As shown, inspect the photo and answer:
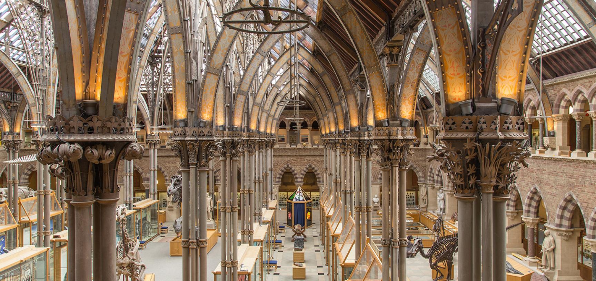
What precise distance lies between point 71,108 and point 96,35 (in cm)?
70

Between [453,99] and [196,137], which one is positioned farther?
[196,137]

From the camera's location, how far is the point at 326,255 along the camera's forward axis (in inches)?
741

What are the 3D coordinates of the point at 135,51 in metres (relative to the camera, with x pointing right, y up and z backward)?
(-1.59, 0.87, -4.10)

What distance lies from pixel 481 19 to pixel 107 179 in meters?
3.76

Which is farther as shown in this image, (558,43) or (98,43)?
(558,43)

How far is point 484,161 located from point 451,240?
36.0 feet

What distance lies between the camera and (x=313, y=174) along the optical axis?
36.9m

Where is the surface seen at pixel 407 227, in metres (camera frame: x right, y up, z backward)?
(5.99, -4.78, -22.89)

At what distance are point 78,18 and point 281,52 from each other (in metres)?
14.0

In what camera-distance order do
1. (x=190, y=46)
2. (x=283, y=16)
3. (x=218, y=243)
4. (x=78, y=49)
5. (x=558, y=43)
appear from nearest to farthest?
(x=78, y=49)
(x=190, y=46)
(x=558, y=43)
(x=283, y=16)
(x=218, y=243)

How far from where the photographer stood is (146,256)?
731 inches

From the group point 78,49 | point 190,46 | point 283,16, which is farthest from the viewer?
point 283,16

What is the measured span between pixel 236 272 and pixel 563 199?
11.2 m

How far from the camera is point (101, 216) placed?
153 inches

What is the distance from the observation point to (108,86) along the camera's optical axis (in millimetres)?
3871

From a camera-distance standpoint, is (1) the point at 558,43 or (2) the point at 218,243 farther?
(2) the point at 218,243

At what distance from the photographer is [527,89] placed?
54.1 feet

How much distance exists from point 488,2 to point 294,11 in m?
1.81

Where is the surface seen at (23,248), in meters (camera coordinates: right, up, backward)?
(-7.67, -3.02, -11.68)

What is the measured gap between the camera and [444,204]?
25.0 meters

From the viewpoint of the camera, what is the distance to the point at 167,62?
81.4 ft

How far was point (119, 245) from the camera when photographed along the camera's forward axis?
11.7m
